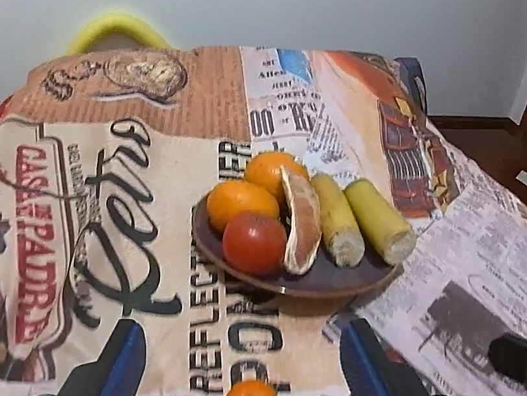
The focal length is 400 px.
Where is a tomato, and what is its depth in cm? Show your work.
Location: (252, 238)
Endpoints: (222, 237), (284, 250)
Apparent size = √((284 − 222)² + (250 − 237)²) = 63 px
Physical size ≈ 4.7 cm
Depth = focal length × physical size / apparent size = 400 × 4.7 / 63 = 29.8 cm
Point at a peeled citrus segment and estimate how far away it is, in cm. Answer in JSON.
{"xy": [303, 202], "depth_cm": 34.8}
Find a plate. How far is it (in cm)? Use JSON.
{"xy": [325, 282], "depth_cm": 31.9}
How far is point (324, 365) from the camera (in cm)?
27.4
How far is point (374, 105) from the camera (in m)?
0.55
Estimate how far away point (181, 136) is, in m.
0.49
